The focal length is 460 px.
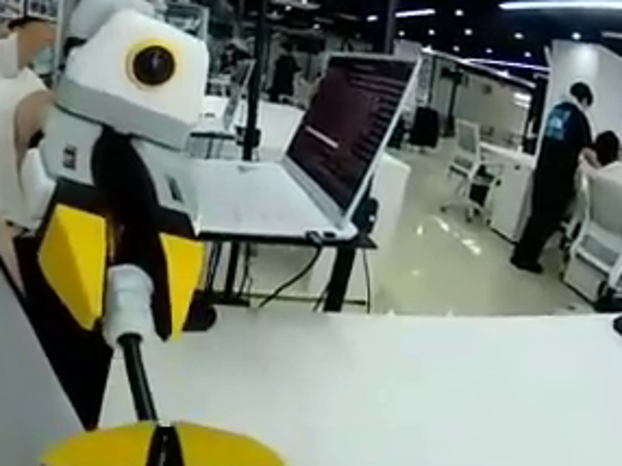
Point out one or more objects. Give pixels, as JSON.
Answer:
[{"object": "small pale cable gland", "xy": [125, 312]}, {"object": "thin black cable", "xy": [133, 382]}]

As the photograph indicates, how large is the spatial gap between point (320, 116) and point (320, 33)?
13.391 feet

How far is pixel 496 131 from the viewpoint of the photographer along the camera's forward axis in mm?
5392

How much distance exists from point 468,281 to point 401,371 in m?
2.552

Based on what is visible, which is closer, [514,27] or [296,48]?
[296,48]

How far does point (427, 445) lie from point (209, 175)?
54.5 centimetres

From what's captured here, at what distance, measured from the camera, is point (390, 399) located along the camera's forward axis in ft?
1.770

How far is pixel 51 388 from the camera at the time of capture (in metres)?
0.328

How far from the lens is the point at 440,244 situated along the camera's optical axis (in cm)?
356.2

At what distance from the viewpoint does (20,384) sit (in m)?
0.287

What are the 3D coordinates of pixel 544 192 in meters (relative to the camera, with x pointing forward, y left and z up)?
(3.245, -1.865, 0.285)

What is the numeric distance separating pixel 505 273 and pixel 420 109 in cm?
305.0

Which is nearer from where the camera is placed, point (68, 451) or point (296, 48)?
point (68, 451)

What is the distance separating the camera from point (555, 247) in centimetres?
371.7

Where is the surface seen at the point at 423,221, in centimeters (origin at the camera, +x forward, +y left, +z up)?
(409.2, -103.1, 10.1)

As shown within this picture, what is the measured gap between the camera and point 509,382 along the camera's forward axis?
0.625 meters

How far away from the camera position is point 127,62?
20.6cm

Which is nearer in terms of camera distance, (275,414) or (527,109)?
(275,414)
